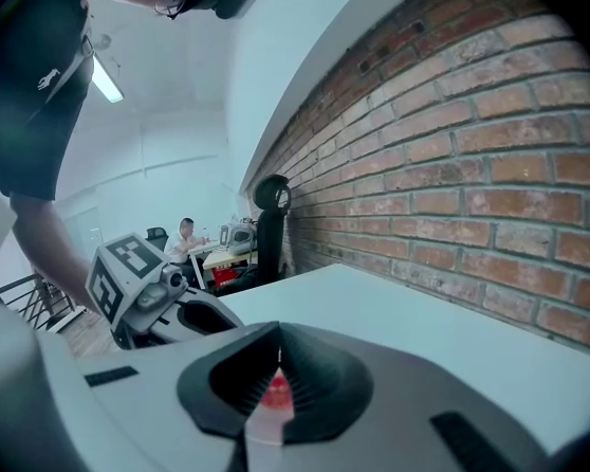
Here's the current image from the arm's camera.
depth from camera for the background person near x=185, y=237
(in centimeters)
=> 169.6 cm
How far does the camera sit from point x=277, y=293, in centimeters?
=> 45.7 cm
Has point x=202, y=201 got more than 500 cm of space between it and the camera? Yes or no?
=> no
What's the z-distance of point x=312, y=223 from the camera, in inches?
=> 30.1 in
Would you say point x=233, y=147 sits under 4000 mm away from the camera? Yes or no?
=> yes
